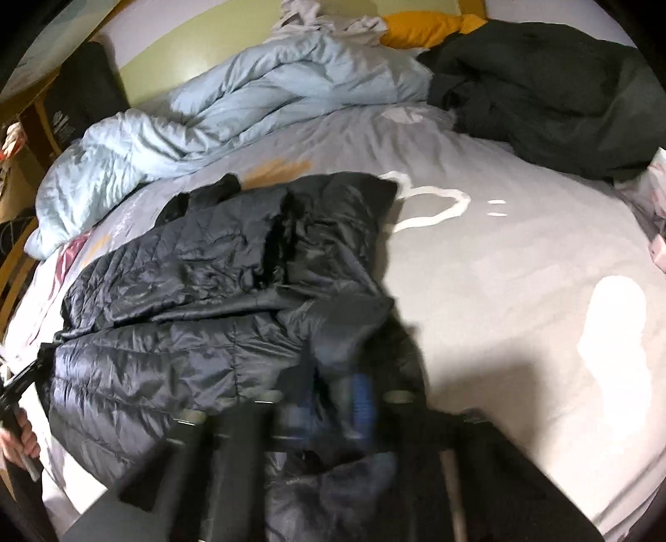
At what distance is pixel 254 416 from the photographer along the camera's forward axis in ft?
0.23

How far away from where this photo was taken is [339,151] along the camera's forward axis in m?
0.40

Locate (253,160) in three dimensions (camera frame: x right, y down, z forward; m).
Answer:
(-0.164, -0.249, 0.472)

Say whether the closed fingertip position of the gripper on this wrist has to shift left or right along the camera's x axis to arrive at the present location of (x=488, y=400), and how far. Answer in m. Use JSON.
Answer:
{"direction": "right", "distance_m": 0.094}

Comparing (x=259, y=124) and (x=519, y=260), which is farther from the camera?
(x=259, y=124)

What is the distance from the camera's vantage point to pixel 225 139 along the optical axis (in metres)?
0.53

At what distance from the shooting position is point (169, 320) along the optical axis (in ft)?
0.57

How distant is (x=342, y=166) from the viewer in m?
0.36

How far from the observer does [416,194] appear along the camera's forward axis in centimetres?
26.6

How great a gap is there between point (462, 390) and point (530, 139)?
33.6cm

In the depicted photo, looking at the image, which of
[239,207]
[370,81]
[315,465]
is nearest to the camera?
[315,465]

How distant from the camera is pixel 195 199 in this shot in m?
0.32

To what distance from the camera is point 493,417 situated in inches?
4.48

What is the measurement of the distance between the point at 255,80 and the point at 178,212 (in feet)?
1.42

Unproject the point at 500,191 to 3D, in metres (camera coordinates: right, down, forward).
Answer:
(0.193, -0.102, 0.234)

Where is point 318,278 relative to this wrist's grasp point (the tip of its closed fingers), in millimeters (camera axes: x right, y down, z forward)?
(-11, -38, 45)

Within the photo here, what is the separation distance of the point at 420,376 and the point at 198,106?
78.2 cm

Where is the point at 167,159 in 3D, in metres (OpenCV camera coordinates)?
(-0.427, -0.314, 0.504)

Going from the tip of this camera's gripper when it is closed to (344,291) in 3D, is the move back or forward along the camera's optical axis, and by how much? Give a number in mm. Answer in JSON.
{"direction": "forward", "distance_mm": 35}

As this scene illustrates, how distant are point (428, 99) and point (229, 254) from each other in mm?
504

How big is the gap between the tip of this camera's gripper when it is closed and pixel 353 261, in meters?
0.07

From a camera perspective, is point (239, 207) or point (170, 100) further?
point (170, 100)

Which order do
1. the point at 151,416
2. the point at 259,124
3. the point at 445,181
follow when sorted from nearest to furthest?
1. the point at 151,416
2. the point at 445,181
3. the point at 259,124

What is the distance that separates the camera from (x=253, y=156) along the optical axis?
491 mm

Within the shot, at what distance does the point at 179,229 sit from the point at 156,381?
0.621 ft

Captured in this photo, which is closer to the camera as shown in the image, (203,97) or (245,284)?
(245,284)

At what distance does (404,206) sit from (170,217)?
0.35m
